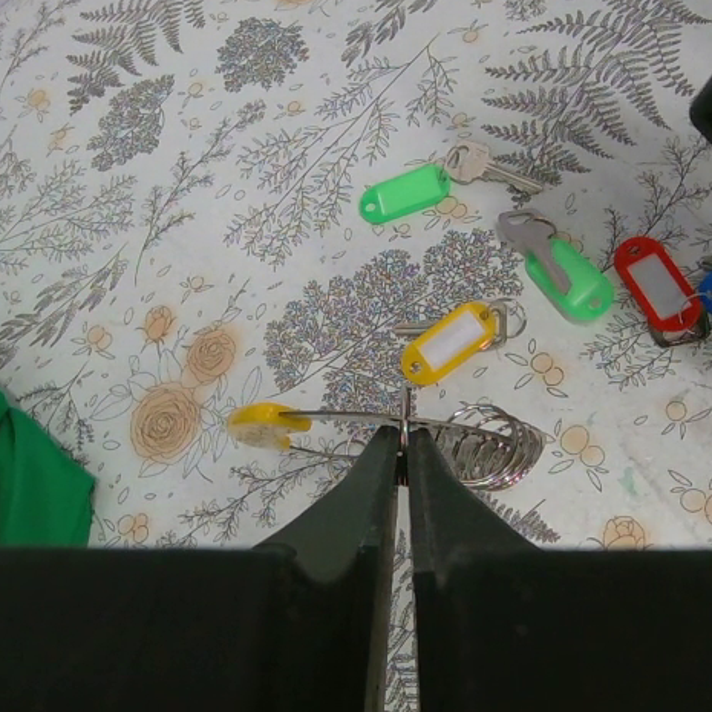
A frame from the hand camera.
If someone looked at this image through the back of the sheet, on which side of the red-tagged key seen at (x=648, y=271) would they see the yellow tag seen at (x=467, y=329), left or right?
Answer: right
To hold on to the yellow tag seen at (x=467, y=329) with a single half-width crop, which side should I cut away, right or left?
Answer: left
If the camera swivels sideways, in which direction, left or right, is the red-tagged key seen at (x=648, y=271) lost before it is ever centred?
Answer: left
